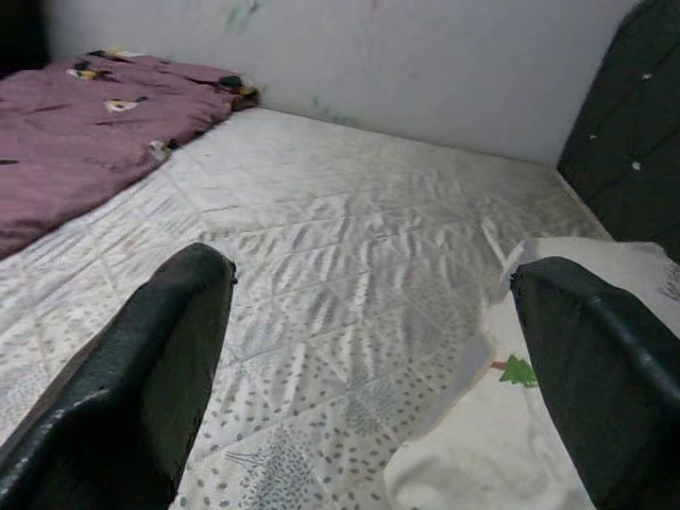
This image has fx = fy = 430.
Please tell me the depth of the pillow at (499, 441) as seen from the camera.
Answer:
roughly 379 millimeters
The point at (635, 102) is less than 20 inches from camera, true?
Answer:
no
